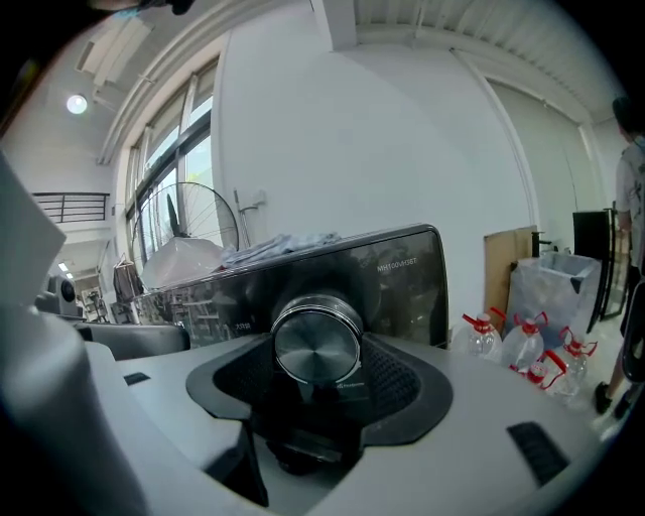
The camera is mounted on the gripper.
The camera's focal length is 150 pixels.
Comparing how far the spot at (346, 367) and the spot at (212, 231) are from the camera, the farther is the spot at (212, 231).
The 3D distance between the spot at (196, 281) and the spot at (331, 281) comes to 13.1 cm.
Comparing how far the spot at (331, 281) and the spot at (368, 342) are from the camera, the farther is the spot at (331, 281).
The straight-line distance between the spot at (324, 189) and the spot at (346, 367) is 86.6 cm.
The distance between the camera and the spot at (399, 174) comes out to 73.8 cm.
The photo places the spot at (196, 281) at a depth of 12.5 cm.
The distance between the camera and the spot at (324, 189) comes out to 82.2 cm.
